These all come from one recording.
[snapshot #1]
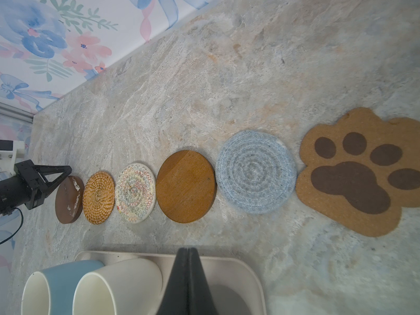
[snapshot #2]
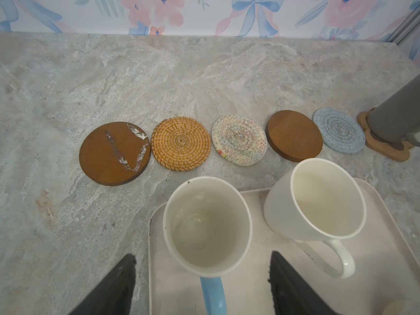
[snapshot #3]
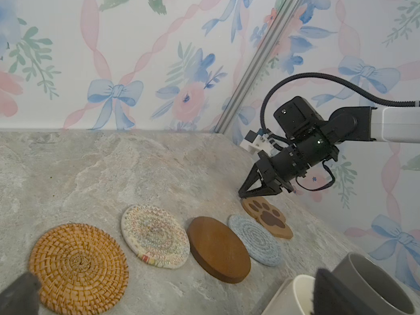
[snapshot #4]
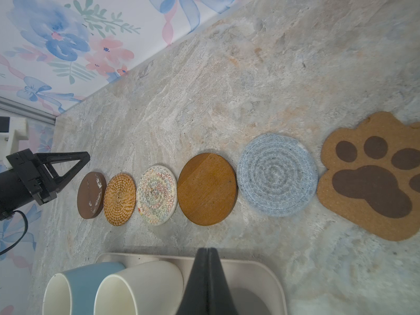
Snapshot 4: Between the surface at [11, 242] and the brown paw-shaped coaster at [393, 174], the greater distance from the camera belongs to the surface at [11, 242].
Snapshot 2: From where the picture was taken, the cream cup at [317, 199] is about 24.0 cm away.
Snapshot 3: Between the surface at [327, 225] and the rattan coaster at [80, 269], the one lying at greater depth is the surface at [327, 225].
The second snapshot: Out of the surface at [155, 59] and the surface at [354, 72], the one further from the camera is the surface at [354, 72].
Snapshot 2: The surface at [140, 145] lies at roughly 28.9 cm from the camera.
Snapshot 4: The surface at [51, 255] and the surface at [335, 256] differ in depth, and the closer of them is the surface at [335, 256].
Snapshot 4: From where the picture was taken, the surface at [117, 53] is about 44.8 cm away.
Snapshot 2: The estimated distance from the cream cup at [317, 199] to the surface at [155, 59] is 41.5 cm.
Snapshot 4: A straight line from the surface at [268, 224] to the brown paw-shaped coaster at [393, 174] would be 14.2 cm long.
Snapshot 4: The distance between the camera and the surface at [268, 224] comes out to 24.1 cm.
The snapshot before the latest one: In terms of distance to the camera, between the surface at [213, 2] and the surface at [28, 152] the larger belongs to the surface at [213, 2].
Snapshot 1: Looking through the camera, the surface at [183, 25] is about 35.9 cm away.
